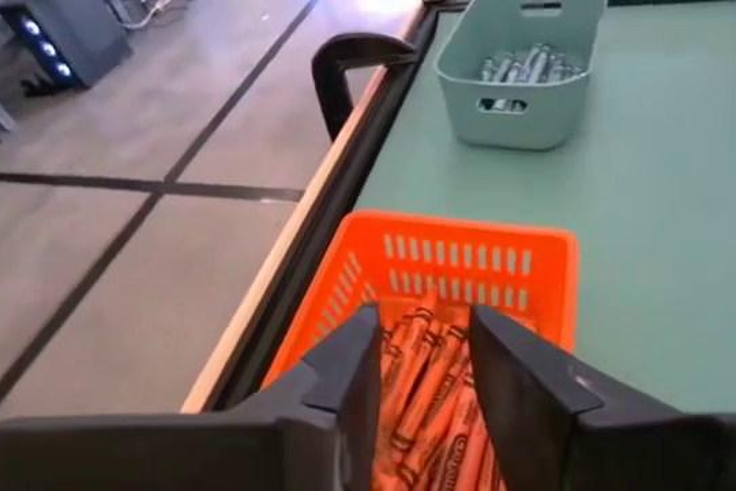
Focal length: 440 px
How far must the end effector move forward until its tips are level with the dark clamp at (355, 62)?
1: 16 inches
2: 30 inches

1

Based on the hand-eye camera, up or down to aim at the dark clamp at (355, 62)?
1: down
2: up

2

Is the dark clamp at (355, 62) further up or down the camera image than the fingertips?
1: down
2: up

2

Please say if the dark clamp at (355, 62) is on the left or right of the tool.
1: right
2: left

2

